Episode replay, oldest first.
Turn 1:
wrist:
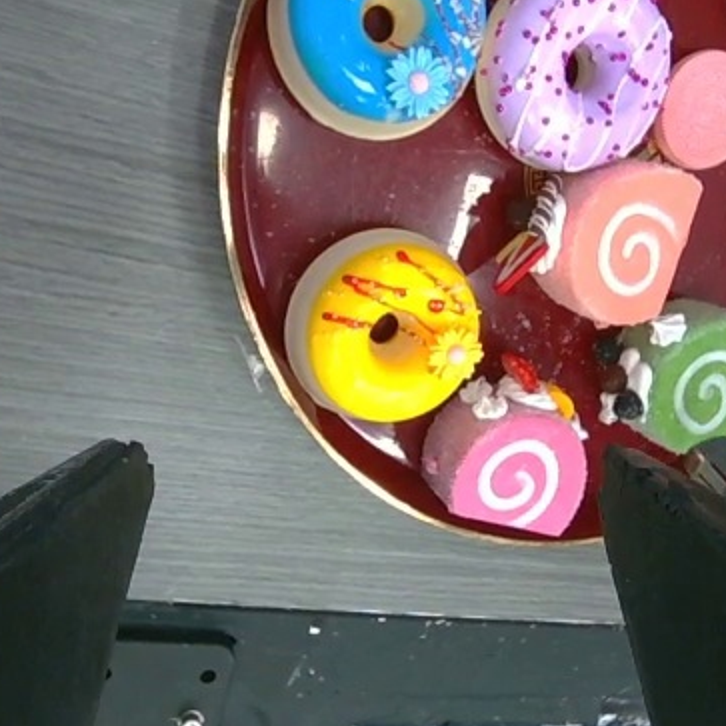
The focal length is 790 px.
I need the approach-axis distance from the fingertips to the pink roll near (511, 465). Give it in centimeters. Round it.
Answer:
7 cm more.
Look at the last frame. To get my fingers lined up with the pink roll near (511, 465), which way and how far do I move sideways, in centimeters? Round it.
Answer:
5 cm to the right, roughly.
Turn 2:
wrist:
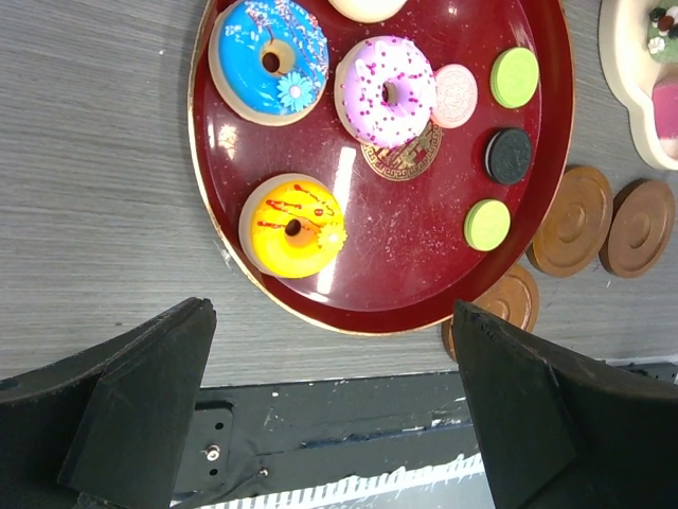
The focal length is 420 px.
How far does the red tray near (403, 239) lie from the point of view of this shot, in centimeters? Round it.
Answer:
Approximately 33 cm.
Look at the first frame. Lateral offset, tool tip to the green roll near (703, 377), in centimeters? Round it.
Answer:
For the green roll near (703, 377): 13 cm to the right.
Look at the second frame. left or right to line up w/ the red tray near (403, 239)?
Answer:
My answer: right.
